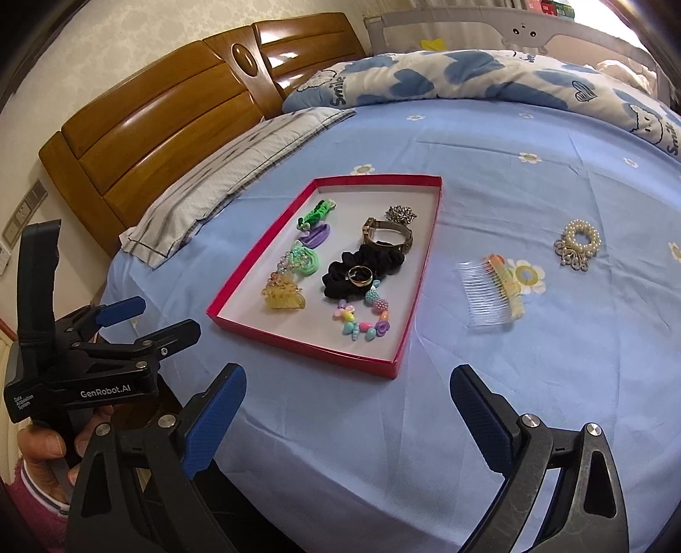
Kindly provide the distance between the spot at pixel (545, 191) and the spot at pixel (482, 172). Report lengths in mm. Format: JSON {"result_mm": 109}
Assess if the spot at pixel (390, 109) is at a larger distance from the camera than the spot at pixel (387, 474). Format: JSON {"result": true}
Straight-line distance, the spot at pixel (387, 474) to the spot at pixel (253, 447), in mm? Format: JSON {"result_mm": 113}
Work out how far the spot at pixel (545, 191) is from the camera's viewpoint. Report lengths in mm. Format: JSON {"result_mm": 283}
